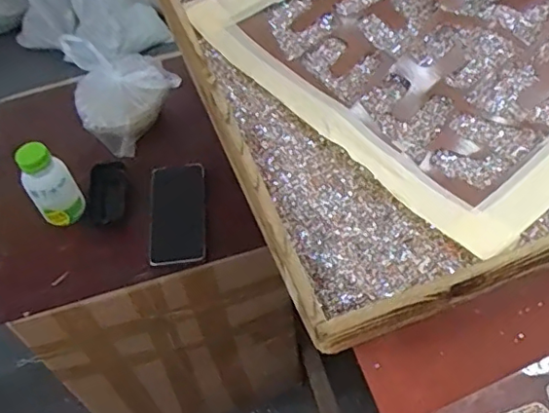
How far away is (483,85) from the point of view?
67.7 centimetres

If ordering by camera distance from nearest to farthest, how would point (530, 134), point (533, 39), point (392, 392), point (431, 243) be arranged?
1. point (392, 392)
2. point (431, 243)
3. point (530, 134)
4. point (533, 39)

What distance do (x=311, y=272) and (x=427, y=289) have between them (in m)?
0.105

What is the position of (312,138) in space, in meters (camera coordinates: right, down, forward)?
(0.042, -0.074, 0.641)

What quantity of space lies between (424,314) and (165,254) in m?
0.368

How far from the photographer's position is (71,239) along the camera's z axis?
791mm

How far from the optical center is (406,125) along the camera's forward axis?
657mm

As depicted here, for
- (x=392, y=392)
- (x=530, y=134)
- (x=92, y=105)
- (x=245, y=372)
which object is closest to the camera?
(x=392, y=392)

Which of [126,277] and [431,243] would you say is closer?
[431,243]

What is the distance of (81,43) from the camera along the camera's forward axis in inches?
34.50

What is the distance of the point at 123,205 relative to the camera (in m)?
0.817

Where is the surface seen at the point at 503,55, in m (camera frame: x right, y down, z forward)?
(0.276, -0.182, 0.705)

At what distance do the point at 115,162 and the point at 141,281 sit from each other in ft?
0.670

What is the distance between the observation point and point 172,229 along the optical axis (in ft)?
2.522

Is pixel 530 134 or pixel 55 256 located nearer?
pixel 530 134

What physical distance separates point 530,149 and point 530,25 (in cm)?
20.7

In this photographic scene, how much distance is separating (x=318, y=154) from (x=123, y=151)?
373 millimetres

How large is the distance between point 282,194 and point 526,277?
0.798 ft

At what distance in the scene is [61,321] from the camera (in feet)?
2.545

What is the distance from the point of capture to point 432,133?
0.642 metres

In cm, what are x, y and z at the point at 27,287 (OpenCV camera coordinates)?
(-32.2, 10.6, 76.4)

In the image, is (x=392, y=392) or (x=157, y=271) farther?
(x=157, y=271)

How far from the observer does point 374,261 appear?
54.6 cm
